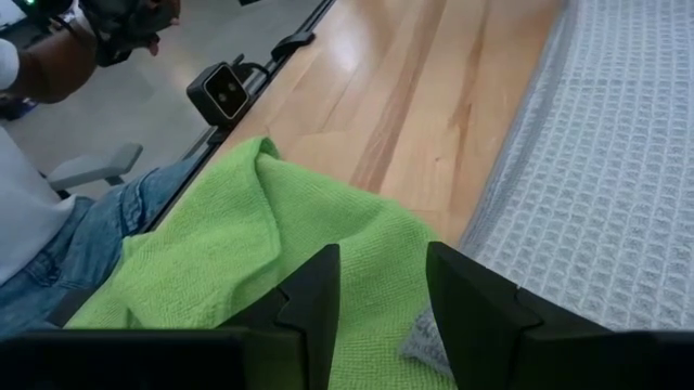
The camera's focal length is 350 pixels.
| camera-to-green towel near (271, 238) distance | 19.4 centimeters. |
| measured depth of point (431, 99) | 27.1 centimeters. |
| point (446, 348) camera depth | 9.0 centimeters. |
